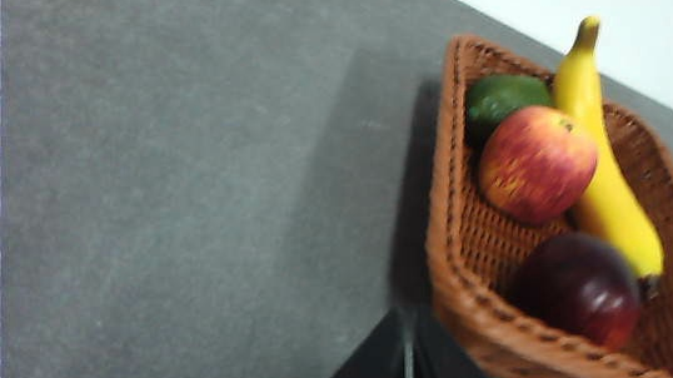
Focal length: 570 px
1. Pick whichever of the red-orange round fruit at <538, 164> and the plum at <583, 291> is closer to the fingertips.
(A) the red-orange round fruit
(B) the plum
B
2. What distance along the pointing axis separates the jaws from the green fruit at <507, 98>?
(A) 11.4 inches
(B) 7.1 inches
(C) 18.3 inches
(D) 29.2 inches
A
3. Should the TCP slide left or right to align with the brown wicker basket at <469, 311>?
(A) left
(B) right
B
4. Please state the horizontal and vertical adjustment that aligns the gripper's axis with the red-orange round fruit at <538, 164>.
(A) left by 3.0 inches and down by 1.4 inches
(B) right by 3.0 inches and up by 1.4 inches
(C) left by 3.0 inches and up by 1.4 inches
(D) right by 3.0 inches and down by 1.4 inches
D
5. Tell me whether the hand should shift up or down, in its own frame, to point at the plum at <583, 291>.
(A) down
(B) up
A
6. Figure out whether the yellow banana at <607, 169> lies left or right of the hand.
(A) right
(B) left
A
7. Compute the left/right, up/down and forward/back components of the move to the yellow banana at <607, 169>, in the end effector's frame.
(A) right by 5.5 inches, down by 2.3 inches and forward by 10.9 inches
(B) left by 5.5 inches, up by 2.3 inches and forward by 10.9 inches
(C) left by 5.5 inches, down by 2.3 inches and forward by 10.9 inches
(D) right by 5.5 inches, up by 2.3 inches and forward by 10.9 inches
A
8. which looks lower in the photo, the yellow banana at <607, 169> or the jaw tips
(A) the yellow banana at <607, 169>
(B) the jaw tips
B
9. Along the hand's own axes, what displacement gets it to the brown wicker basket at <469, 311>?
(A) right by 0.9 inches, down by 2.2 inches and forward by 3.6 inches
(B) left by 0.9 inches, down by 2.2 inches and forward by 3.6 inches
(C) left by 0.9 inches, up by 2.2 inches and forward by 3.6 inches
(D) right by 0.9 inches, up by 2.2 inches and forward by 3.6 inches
A
